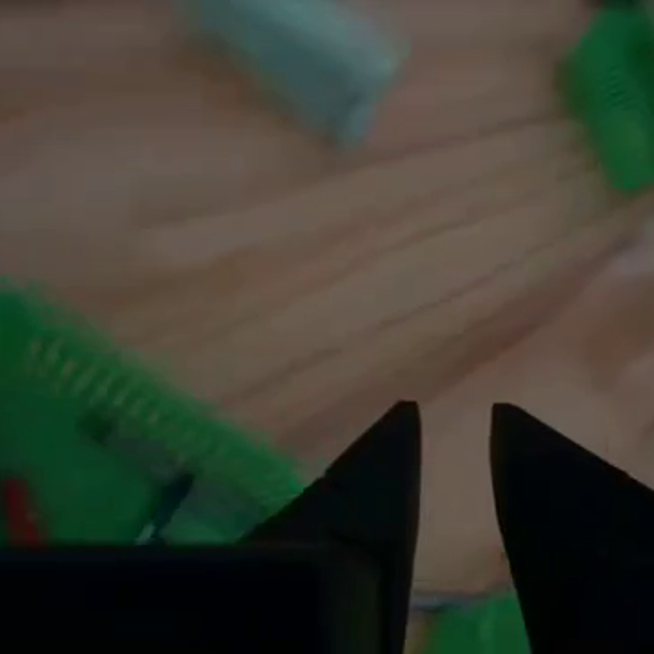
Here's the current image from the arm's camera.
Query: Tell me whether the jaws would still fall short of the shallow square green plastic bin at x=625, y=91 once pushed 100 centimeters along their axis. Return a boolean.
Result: False
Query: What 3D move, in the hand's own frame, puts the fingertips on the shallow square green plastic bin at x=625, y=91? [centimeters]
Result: right: 16.3, up: 7.7, forward: 41.2
